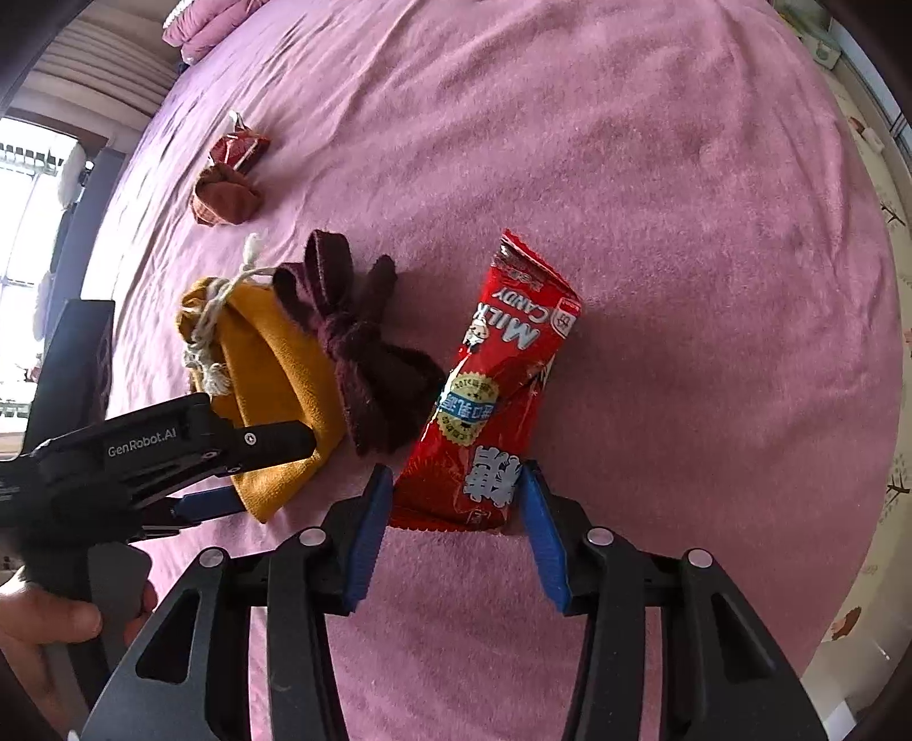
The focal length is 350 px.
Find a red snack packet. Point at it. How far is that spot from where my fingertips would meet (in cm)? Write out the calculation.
Where the fingertips would meet: at (457, 479), depth ≈ 12.9 cm
Red snack packet: at (457, 479), depth ≈ 11.1 cm
Forward = object depth − fingertip depth = 11.1 − 12.9 = -1.8 cm
Right of the fingertips ≈ 0.0 cm
Down from the fingertips ≈ -0.5 cm
Distance = √(forward² + right² + down²) = √((-1.8)² + 0.0² + (-0.5)²) = 1.9 cm
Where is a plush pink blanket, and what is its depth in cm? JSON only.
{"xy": [670, 150], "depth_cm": 10.6}
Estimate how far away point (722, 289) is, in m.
0.101
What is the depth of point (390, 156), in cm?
15.7
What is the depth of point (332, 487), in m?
0.156
